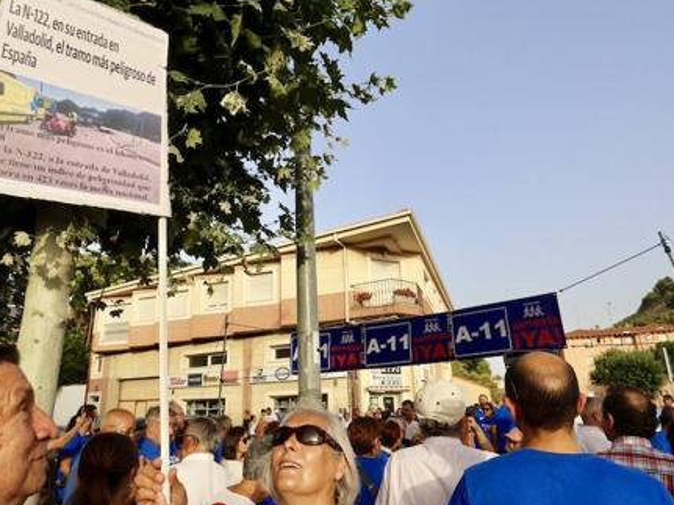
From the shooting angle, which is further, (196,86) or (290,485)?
(196,86)

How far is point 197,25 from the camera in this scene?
4.12 meters

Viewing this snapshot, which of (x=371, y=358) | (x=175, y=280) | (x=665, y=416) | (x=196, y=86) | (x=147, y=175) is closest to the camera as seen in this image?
(x=147, y=175)

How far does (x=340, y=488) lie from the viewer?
8.02 ft

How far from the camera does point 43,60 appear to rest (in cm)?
241

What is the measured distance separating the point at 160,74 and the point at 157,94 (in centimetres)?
14

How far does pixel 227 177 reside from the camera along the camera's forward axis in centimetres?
484

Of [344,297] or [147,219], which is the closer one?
[147,219]

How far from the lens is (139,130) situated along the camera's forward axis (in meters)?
2.63

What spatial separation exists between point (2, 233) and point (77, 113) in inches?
89.3

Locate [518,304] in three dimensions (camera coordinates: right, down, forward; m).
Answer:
(4.00, 1.15, 11.85)

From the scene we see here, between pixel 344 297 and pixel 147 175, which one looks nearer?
pixel 147 175

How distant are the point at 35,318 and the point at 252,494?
201cm

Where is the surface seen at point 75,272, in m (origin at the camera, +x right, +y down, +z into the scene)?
(-2.26, 0.18, 4.46)

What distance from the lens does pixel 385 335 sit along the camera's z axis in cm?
1403

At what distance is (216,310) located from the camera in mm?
26944

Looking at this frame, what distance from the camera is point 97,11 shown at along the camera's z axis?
2.62 m

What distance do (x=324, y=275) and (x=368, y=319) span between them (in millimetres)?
3261

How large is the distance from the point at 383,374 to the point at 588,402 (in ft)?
61.3

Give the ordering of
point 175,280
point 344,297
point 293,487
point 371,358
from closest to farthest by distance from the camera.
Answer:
point 293,487
point 175,280
point 371,358
point 344,297

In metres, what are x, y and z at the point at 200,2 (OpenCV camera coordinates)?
(-1.02, -1.87, 3.94)

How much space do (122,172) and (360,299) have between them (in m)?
22.7

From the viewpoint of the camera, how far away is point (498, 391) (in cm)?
4600
